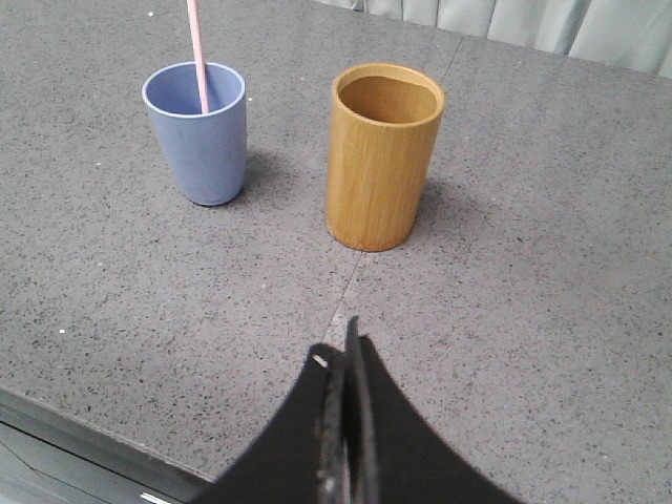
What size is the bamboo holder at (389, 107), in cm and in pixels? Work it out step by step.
Real size ≈ 14.9 cm
Edge pixels: (379, 250), (390, 64)
Size in the image = √((390 − 379)² + (250 − 64)²) = 186 px
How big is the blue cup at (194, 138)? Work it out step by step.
Real size ≈ 11.9 cm
Edge pixels: (192, 62), (197, 203)
Size in the image = √((197 − 192)² + (203 − 62)²) = 141 px
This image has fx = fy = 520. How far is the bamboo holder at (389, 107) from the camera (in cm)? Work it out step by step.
Distance = focal length × real size ÷ size in the image = 520 × 14.9 ÷ 186 = 41.7 cm
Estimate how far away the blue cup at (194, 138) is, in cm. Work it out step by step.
Distance = focal length × real size ÷ size in the image = 520 × 11.9 ÷ 141 = 43.9 cm
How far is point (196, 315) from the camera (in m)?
0.390
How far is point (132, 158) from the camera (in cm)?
50.8
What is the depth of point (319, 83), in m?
0.617
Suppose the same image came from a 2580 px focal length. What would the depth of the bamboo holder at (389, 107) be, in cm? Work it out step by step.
Distance = focal length × real size ÷ size in the image = 2580 × 14.9 ÷ 186 = 206.7 cm
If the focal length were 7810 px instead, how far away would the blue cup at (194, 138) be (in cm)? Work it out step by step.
Distance = focal length × real size ÷ size in the image = 7810 × 11.9 ÷ 141 = 659.1 cm
